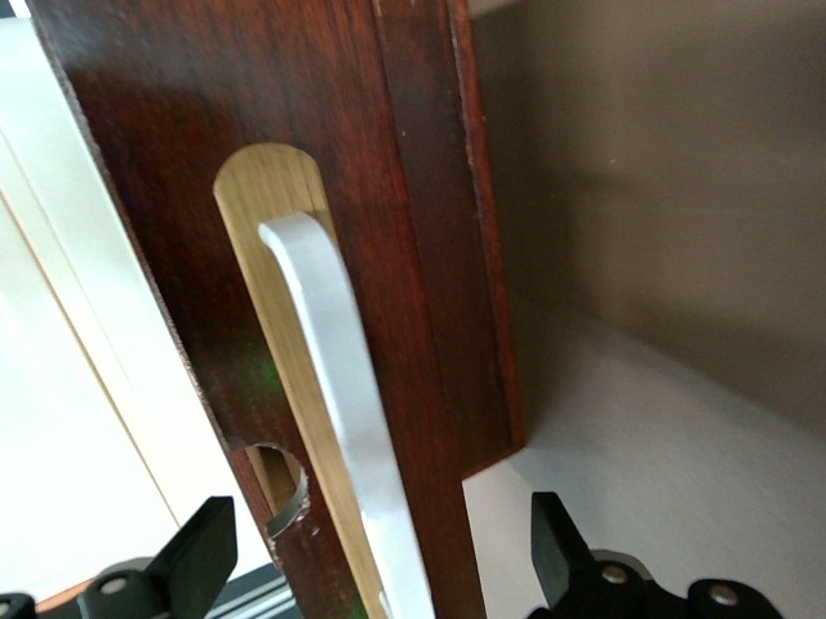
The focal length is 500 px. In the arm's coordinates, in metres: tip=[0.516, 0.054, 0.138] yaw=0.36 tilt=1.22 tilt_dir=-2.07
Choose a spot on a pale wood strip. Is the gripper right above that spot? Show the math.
Pale wood strip: at (265, 194)
Going straight down, the gripper lands at: (698, 329)
Error right in the image ≈ -0.054 m
Error up in the image ≈ 0.078 m
Image right, in the arm's axes = (cos(yaw), sin(yaw)) = (cos(0.36), sin(0.36)) = (0.936, 0.352)
Image up, in the arm's axes = (-sin(yaw), cos(yaw)) = (-0.352, 0.936)
Move = error right × image right + error up × image up = -0.054 × (0.936, 0.352) + 0.078 × (-0.352, 0.936) = (-0.078, 0.054) m
New position = tip + move = (0.516, 0.054) + (-0.078, 0.054) = (0.438, 0.108) m
Distance to move = √((-0.078)² + 0.054²) = 0.095 m
Lined up (within 0.02 m)? 0.095 ≥ 0.02, so no
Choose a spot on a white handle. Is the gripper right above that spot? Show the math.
White handle: at (337, 374)
Going straight down, the gripper lands at: (698, 329)
Error right in the image ≈ -0.010 m
Error up in the image ≈ 0.047 m (as if seen from straight overhead; perspective puts the point's pixel below the landing spot)
Image right, in the arm's axes = (cos(yaw), sin(yaw)) = (cos(0.36), sin(0.36)) = (0.936, 0.352)
Image up, in the arm's axes = (-sin(yaw), cos(yaw)) = (-0.352, 0.936)
Move = error right × image right + error up × image up = -0.010 × (0.936, 0.352) + 0.047 × (-0.352, 0.936) = (-0.026, 0.040) m
New position = tip + move = (0.516, 0.054) + (-0.026, 0.040) = (0.490, 0.094) m
Distance to move = √((-0.026)² + 0.040²) = 0.048 m
Lined up (within 0.02 m)? 0.048 ≥ 0.02, so no
